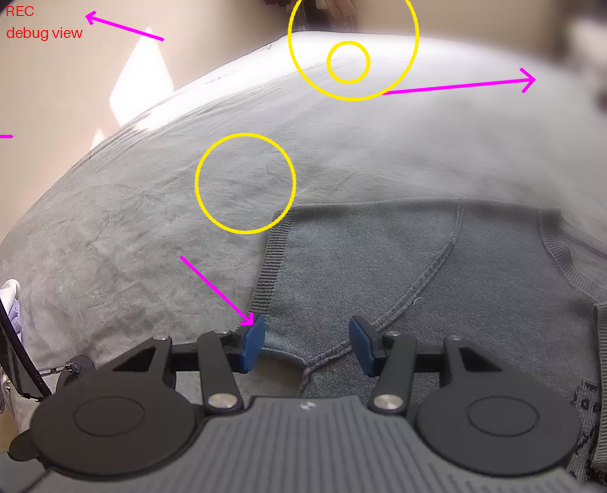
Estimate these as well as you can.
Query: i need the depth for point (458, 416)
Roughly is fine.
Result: The distance from the camera to point (458, 416) comes out to 0.05 m.
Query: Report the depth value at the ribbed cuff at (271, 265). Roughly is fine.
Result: Measured from the camera, the ribbed cuff at (271, 265) is 0.24 m away.
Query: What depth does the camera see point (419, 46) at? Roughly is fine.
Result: The camera depth at point (419, 46) is 0.75 m.
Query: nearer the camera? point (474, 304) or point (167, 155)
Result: Comparing point (474, 304) and point (167, 155), the smaller distance from the camera belongs to point (474, 304).
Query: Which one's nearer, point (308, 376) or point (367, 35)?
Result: Point (308, 376) and point (367, 35) differ in depth, and the closer of them is point (308, 376).
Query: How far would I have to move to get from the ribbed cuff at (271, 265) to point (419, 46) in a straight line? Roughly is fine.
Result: The ribbed cuff at (271, 265) and point (419, 46) are 1.01 m apart.
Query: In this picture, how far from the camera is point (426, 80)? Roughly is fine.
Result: Point (426, 80) lies at roughly 0.49 m from the camera.
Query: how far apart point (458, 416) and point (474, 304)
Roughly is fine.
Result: The distance from point (458, 416) to point (474, 304) is 0.16 m.
